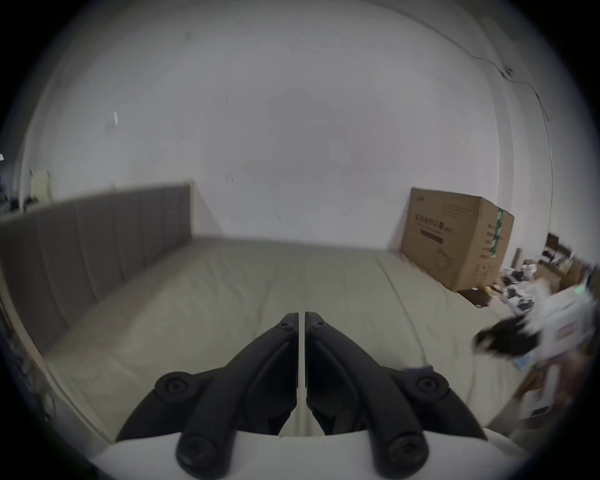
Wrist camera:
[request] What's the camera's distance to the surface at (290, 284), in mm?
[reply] 662 millimeters
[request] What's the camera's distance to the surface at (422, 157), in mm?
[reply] 1039 millimeters
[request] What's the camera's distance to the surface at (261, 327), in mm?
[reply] 431 millimeters
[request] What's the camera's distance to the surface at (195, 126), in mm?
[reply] 904 millimeters
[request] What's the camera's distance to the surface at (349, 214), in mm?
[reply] 1149 millimeters
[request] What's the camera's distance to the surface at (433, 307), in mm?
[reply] 552 millimeters
